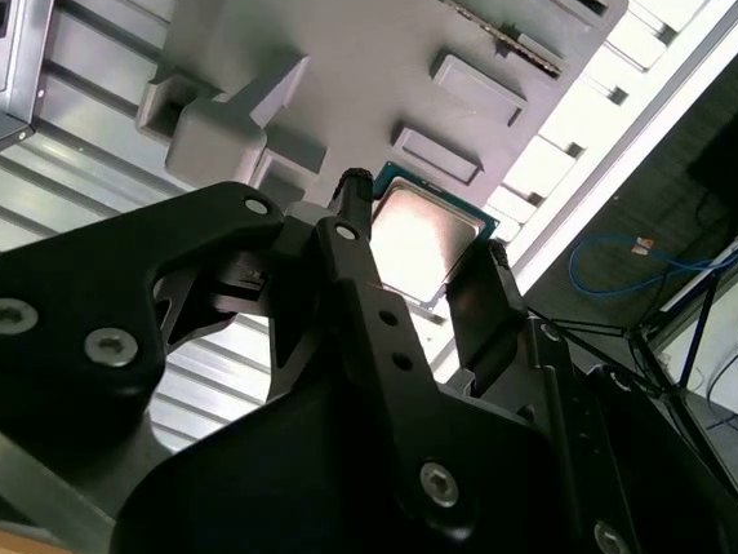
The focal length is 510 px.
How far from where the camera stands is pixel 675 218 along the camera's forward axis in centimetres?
126.7

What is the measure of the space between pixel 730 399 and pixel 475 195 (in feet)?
4.877

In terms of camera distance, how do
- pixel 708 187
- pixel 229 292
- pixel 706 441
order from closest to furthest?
pixel 229 292 → pixel 706 441 → pixel 708 187

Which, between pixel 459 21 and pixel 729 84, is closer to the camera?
pixel 459 21

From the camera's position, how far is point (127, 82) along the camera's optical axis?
1.028ft

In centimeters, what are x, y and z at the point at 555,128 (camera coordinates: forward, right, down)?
(31.4, 11.7, -9.3)

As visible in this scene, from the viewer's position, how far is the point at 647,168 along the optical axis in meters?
1.196

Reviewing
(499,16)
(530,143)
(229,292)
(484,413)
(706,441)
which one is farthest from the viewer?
(706,441)

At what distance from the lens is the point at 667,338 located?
1.296 meters

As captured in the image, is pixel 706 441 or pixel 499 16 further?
pixel 706 441

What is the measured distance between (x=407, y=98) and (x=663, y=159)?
1.123 m

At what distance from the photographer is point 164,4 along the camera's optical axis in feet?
0.945

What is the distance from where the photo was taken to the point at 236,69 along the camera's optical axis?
0.299m

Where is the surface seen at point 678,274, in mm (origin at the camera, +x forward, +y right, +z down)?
(1319, 817, -7)

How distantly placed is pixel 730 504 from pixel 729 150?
1.328 meters

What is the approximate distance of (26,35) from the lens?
0.952 ft

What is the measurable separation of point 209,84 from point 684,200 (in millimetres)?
1285

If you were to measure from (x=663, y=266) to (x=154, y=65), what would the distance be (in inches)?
54.90

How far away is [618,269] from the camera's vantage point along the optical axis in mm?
1362

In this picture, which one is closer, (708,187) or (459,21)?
(459,21)

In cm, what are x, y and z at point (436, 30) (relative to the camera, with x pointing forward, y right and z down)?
(28.1, 3.8, -13.8)

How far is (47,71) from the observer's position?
31.2 centimetres
